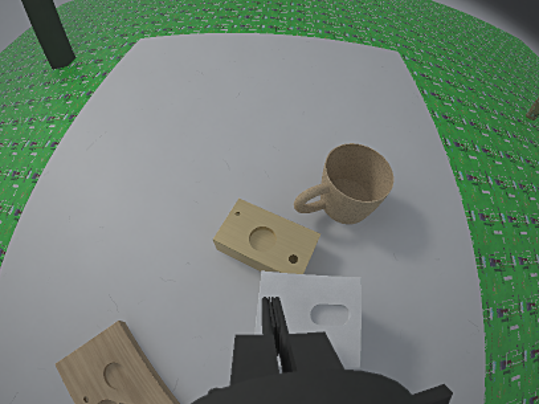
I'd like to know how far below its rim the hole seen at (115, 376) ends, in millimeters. 5 mm
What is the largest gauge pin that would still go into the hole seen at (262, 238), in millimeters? 25 mm
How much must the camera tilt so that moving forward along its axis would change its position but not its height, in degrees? 60 deg
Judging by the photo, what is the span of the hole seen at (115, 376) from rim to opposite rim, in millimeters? 27 mm
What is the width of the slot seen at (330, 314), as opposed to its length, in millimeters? 15 mm
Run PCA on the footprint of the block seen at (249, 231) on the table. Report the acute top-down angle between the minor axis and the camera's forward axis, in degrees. 26 deg
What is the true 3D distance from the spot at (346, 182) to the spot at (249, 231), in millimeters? 135 mm
